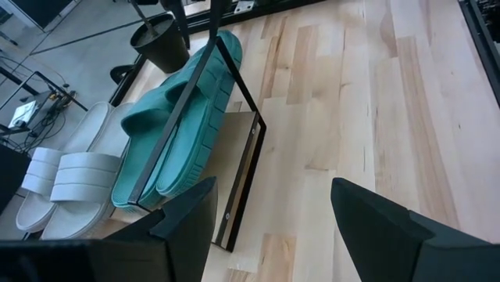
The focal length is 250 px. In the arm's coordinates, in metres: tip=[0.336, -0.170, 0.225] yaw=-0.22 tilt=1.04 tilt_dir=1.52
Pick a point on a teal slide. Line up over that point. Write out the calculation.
Teal slide: pixel (183, 160)
Going straight down, the gripper lands at: (317, 280)
Offset right in the image ≈ -0.103 m
Offset up in the image ≈ 0.085 m
Image right, in the arm's axes = (cos(yaw), sin(yaw)) = (cos(-0.22), sin(-0.22)) = (0.976, -0.218)
Image up, in the arm's axes = (-sin(yaw), cos(yaw)) = (0.218, 0.976)
Move = offset right × image right + offset up × image up = -0.103 × (0.976, -0.218) + 0.085 × (0.218, 0.976) = (-0.082, 0.105) m
New position = tip + move = (0.336, -0.170) + (-0.082, 0.105) = (0.254, -0.065) m
Distance to move = √((-0.082)² + 0.105²) = 0.133 m
Lined up already (within 0.02 m)? 0.133 ≥ 0.02, so no
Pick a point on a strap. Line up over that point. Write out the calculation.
Strap: pixel (96, 160)
Going straight down, the gripper lands at: (317, 280)
Offset right in the image ≈ -0.290 m
Offset up in the image ≈ 0.155 m
Image right, in the arm's axes = (cos(yaw), sin(yaw)) = (cos(-0.22), sin(-0.22)) = (0.976, -0.218)
Image up, in the arm's axes = (-sin(yaw), cos(yaw)) = (0.218, 0.976)
Move = offset right × image right + offset up × image up = -0.290 × (0.976, -0.218) + 0.155 × (0.218, 0.976) = (-0.249, 0.214) m
New position = tip + move = (0.336, -0.170) + (-0.249, 0.214) = (0.087, 0.044) m
Distance to move = √((-0.249)² + 0.214²) = 0.328 m
Lined up already (within 0.02 m)? 0.328 ≥ 0.02, so no
